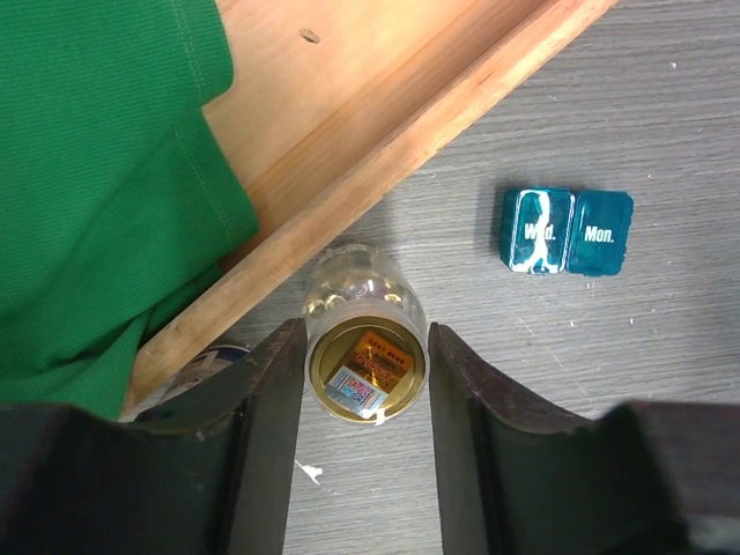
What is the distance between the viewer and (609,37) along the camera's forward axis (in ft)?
0.700

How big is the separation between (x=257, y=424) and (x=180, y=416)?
0.056 feet

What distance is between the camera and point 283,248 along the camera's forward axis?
0.569 feet

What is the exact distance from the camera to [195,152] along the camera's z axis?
19.8cm

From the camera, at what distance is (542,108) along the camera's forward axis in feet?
0.717

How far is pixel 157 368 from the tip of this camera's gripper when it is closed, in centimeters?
9.0

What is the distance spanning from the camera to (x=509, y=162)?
0.733ft

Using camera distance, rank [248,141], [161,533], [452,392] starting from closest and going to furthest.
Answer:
[161,533] → [452,392] → [248,141]

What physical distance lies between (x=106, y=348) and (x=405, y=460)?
0.546 feet

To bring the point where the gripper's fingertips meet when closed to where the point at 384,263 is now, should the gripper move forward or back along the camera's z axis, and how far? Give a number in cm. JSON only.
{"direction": "forward", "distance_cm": 4.6}

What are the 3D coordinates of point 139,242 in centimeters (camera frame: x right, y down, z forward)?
(-9.4, -1.5, 18.3)

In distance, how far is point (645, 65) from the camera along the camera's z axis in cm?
21.8

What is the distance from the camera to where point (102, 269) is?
18.1 cm

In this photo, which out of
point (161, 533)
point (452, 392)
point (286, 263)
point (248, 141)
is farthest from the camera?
point (248, 141)

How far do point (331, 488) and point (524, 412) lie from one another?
0.700ft

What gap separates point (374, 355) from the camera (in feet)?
0.458

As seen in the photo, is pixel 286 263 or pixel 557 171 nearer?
pixel 286 263

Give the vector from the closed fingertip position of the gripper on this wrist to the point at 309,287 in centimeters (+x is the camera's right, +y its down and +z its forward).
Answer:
(-2.4, -1.4, 4.5)

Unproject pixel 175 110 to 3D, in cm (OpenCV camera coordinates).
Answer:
(-7.5, -6.5, 17.3)

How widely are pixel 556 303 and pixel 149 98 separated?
21.4 cm

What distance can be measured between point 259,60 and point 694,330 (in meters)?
0.270

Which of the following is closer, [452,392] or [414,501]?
[452,392]

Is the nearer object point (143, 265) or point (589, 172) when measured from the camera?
point (143, 265)

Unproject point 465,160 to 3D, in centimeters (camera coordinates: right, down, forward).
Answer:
(4.7, -5.8, 22.2)

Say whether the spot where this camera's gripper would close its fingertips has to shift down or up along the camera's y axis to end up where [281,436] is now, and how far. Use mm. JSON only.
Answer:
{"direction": "down", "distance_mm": 20}

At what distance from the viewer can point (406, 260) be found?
231mm

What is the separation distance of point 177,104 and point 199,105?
0.010 meters
